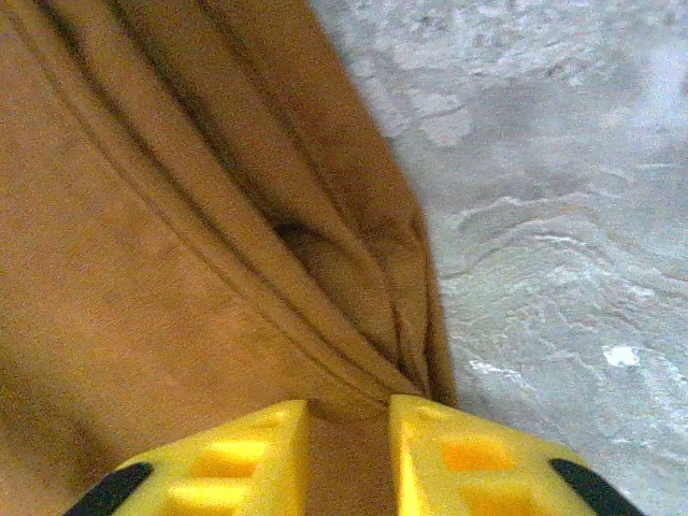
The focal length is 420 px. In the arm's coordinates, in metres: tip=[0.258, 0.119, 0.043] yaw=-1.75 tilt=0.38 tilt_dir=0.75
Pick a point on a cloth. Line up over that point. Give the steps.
Cloth: pixel (216, 258)
Where the gripper would land: (363, 392)
Gap right in the picture ~ -0.034 m
Gap up in the picture ~ 0.034 m
Picture right, in the arm's axes = (cos(yaw), sin(yaw)) = (cos(-1.75), sin(-1.75)) = (-0.178, -0.984)
Picture up, in the arm's axes = (-sin(yaw), cos(yaw)) = (0.984, -0.178)
Move = gap right * picture right + gap up * picture up = -0.034 * (-0.178, -0.984) + 0.034 * (0.984, -0.178) = (0.040, 0.027) m
New position = tip + move = (0.258, 0.119) + (0.040, 0.027) = (0.298, 0.146) m
Length of the move = sqrt(0.040**2 + 0.027**2) = 0.048 m
Lined up already (within 0.02 m)? 0.048 >= 0.02, so no
